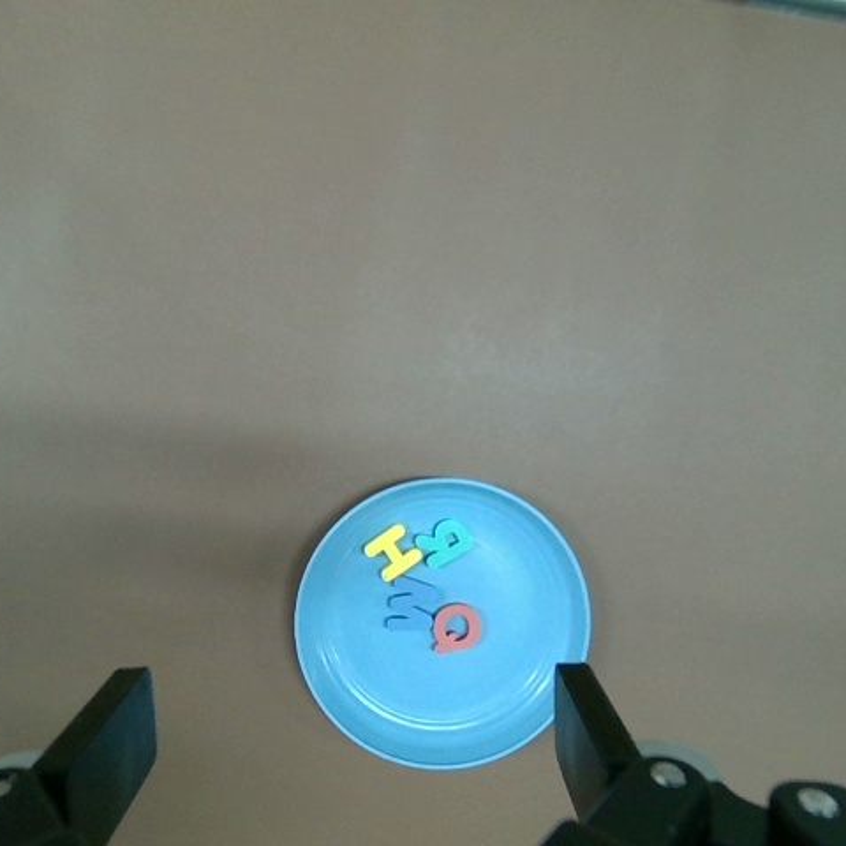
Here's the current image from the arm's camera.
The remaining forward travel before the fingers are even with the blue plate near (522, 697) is 28.5 cm.
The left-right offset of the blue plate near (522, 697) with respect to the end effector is 9.7 cm right.
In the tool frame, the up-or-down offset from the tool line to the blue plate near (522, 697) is 16.0 cm down.
